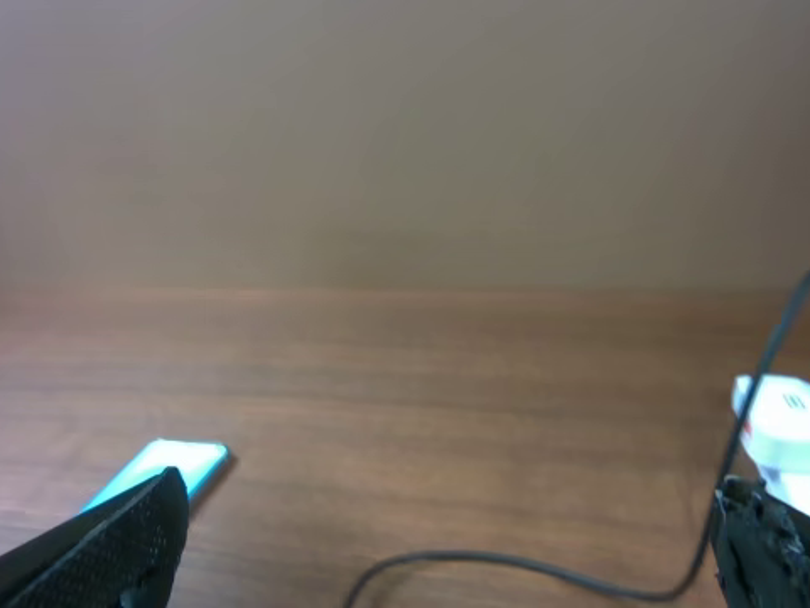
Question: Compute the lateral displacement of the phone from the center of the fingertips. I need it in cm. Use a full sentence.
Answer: Laterally, the phone lies away from the gripper tips by 18.5 centimetres to the left.

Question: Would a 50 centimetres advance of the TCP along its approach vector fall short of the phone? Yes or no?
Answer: no

